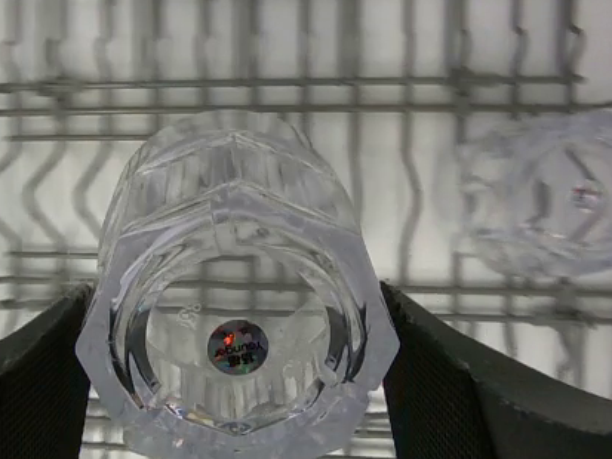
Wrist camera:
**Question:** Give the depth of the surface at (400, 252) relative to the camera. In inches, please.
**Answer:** Around 13.2 inches.

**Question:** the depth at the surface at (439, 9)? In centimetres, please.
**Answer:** Roughly 32.6 centimetres.

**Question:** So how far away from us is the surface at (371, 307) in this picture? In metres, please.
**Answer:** Close to 0.127 metres.

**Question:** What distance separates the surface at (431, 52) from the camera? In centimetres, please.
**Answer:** Depth: 32.7 centimetres.

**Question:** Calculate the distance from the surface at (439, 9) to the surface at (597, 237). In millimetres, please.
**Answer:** Roughly 156 millimetres.

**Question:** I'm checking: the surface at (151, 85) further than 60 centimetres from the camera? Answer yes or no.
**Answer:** no

